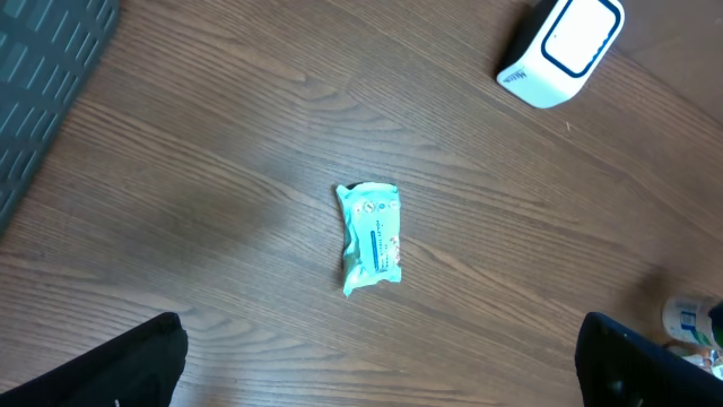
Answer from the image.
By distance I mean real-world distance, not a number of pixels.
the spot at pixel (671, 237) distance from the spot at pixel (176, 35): 76 cm
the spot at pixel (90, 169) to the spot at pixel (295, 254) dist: 22 cm
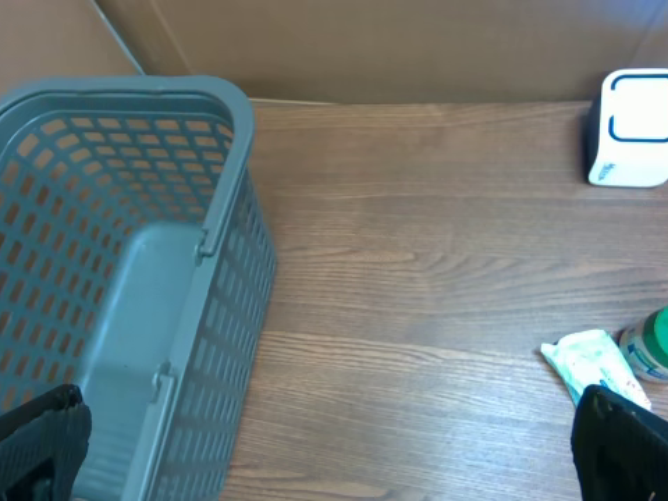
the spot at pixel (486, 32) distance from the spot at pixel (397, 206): 25 cm
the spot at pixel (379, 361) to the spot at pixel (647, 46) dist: 51 cm
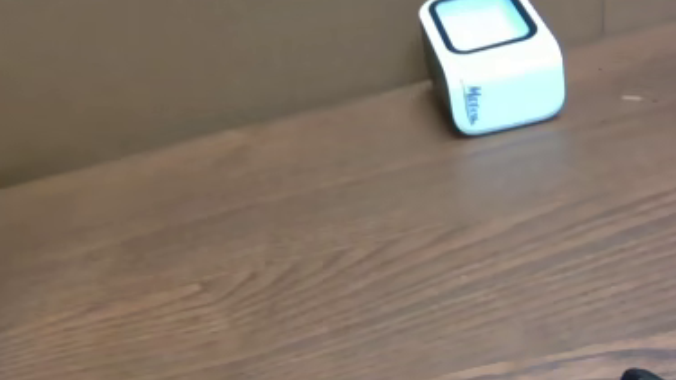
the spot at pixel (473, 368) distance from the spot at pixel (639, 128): 26 cm
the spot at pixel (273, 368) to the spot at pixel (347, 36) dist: 38 cm
